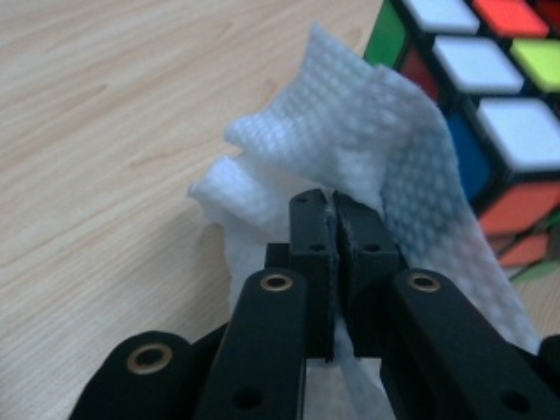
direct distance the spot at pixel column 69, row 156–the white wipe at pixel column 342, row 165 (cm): 15.3
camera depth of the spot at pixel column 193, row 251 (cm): 16.4
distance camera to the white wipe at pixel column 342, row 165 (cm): 8.9
